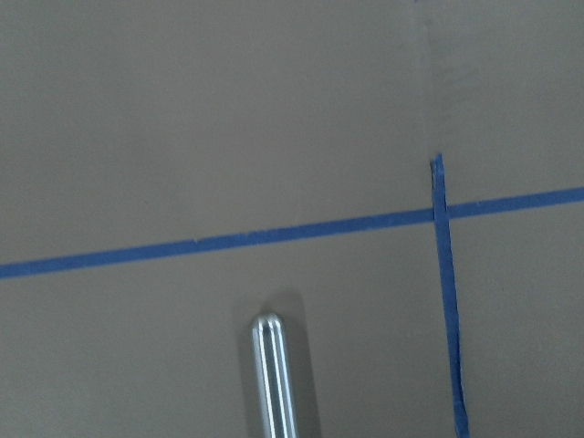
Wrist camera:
point (556, 205) z distance from camera ... 0.291 m
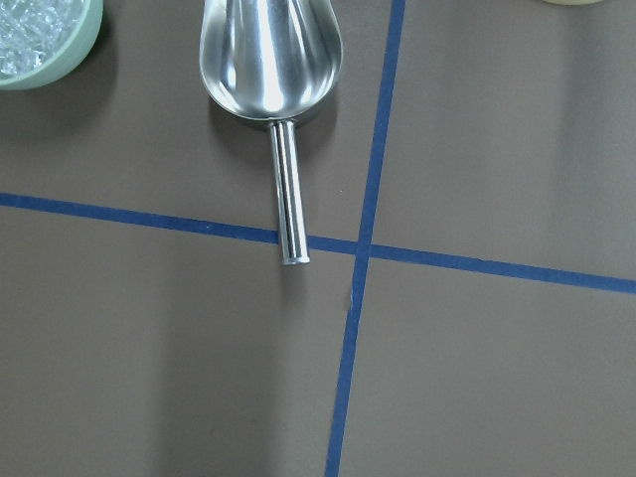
point (230, 89) z distance from camera ... 0.317 m
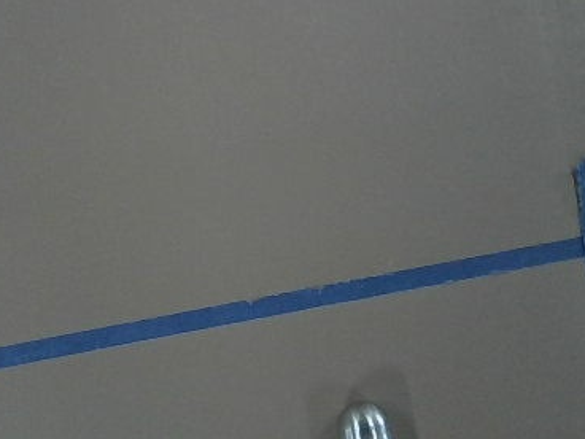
point (61, 54) z distance from camera ... 0.343 m
